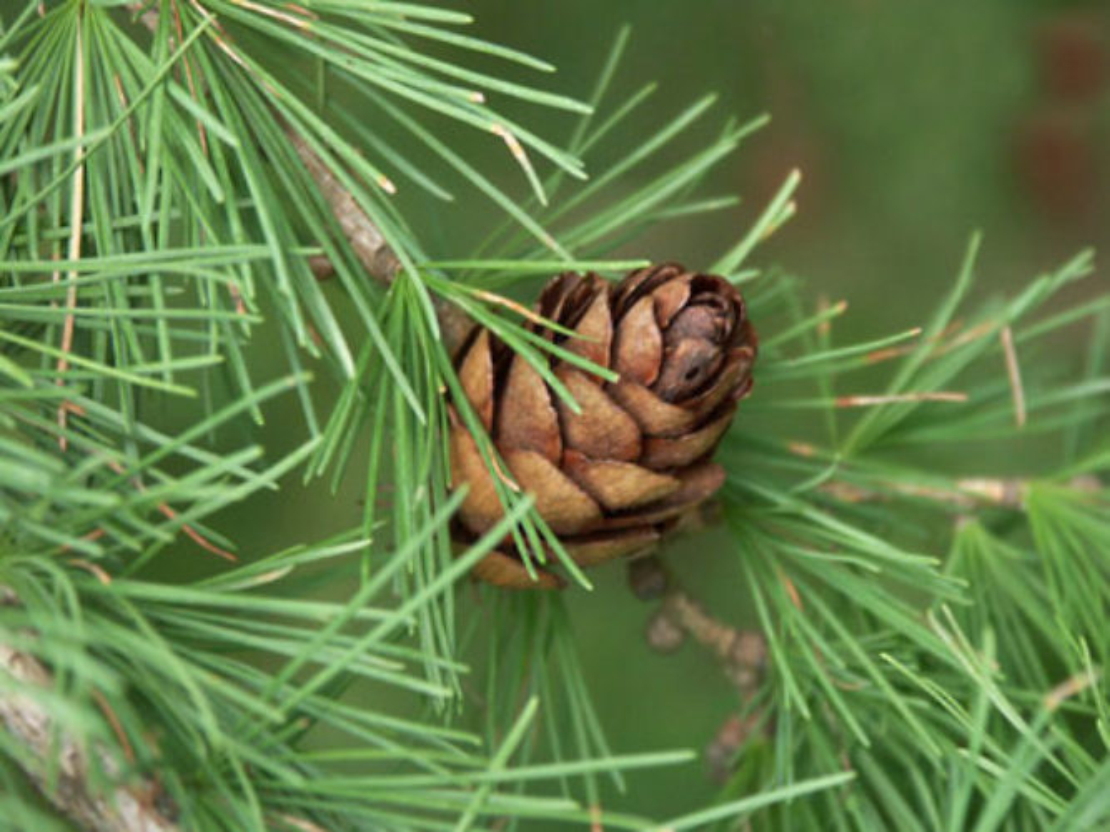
Estimate the camera's range to the pine cone near column 614, row 423. Give it in centimetres.
15.2 centimetres

Hey, how wide's the pine cone near column 614, row 423? Give it in centimetres.
2.1 centimetres

